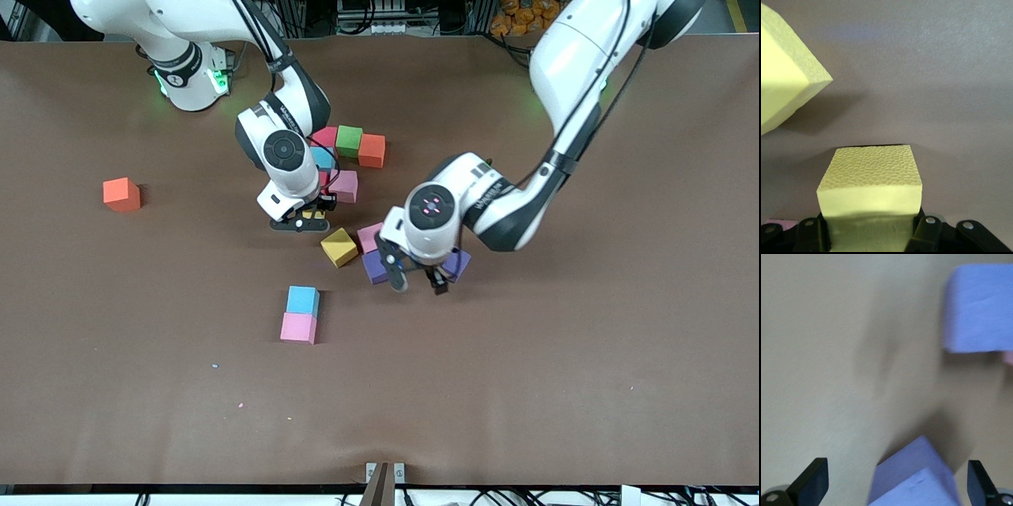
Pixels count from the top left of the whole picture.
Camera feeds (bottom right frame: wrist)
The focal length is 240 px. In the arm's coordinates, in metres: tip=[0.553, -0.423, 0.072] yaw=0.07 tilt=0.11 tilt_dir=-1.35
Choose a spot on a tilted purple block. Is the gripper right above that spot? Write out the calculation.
Tilted purple block: pixel (914, 487)
Spot straight below the gripper: (902, 428)
Error right in the picture ≈ 0.010 m
Error up in the picture ≈ -0.026 m
Picture right, in the arm's axes = (cos(yaw), sin(yaw)) = (cos(0.07), sin(0.07)) = (0.998, 0.070)
Picture up, in the arm's axes = (-sin(yaw), cos(yaw)) = (-0.070, 0.998)
Move = error right × picture right + error up × picture up = 0.010 × (0.998, 0.070) + (-0.026) × (-0.070, 0.998) = (0.012, -0.025) m
Target = tip + move = (0.553, -0.423) + (0.012, -0.025) = (0.565, -0.448) m
Length of the move = √(0.012² + (-0.025)²) = 0.028 m
Lined up (within 0.02 m)? 0.028 ≥ 0.02, so no
